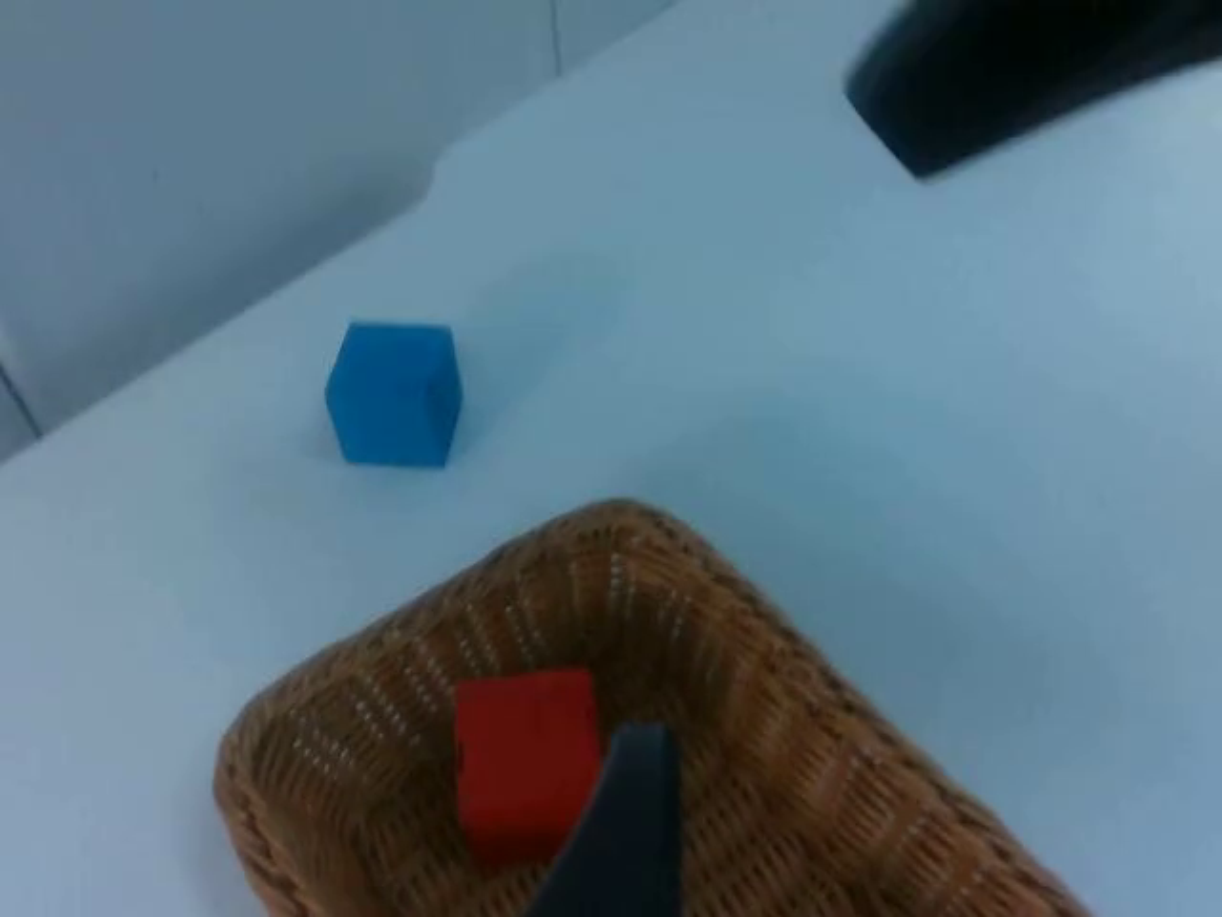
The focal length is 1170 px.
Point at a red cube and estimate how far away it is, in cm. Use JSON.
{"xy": [520, 763], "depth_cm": 40.2}
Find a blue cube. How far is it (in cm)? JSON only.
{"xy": [396, 396], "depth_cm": 54.0}
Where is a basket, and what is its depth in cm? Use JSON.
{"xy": [802, 690], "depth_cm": 42.1}
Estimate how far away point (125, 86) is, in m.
0.565
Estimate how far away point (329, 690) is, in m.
0.425
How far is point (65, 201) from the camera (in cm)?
57.5
